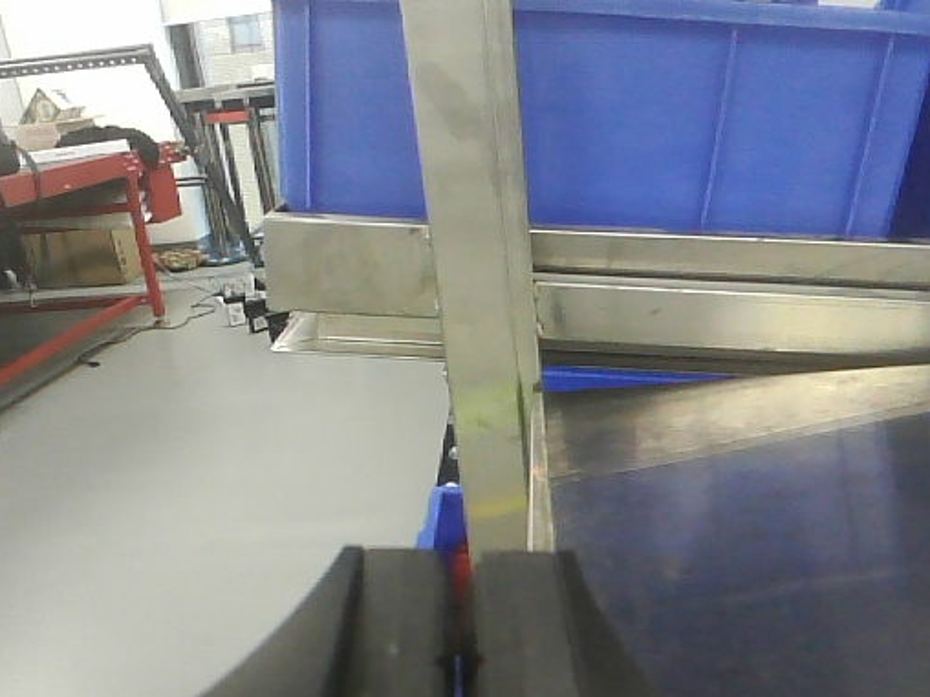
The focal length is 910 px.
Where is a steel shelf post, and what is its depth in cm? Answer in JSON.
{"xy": [480, 275], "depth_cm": 59.0}
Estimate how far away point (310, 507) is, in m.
2.11
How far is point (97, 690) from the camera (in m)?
1.52
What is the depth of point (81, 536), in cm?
207.8
